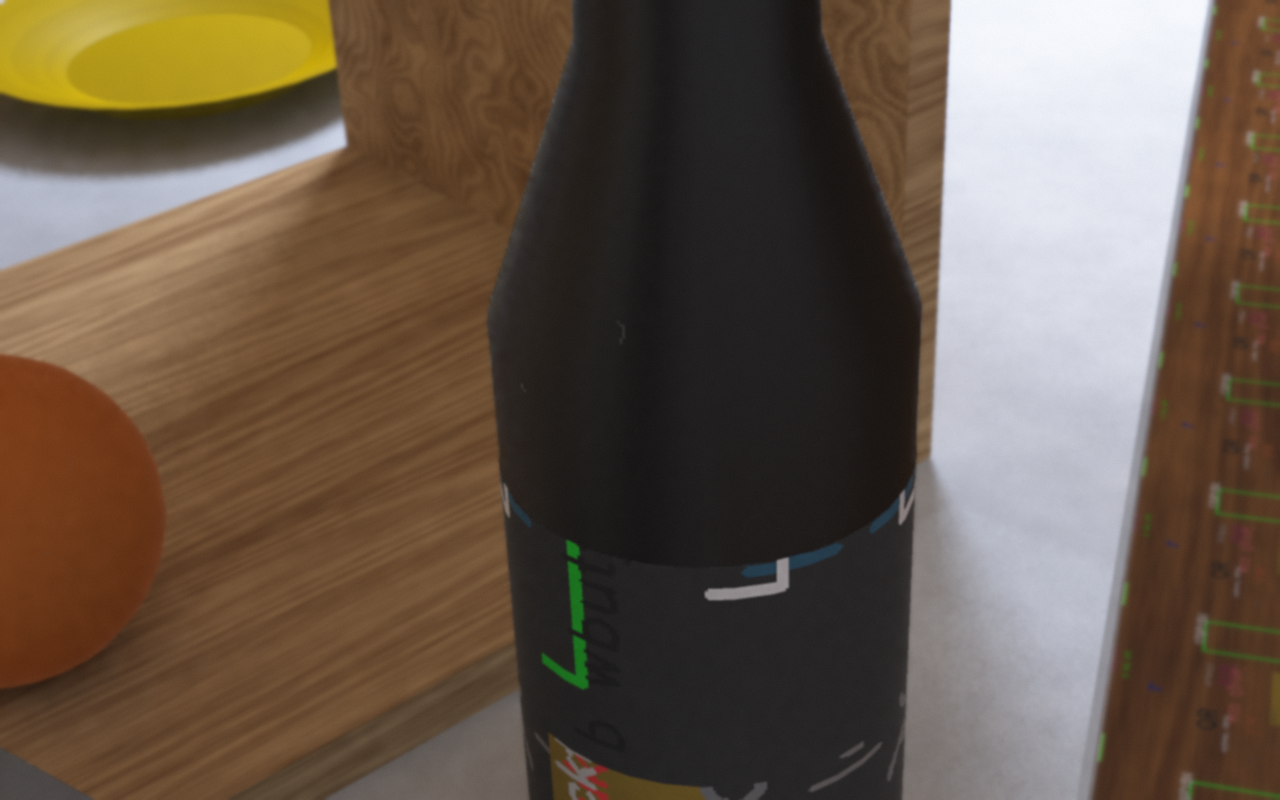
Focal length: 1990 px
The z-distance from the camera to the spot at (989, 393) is 51 centimeters.
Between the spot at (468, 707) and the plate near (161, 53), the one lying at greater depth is the plate near (161, 53).
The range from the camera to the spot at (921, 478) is 48 centimeters.
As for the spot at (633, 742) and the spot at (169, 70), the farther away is the spot at (169, 70).
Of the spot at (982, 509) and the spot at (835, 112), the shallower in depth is the spot at (835, 112).
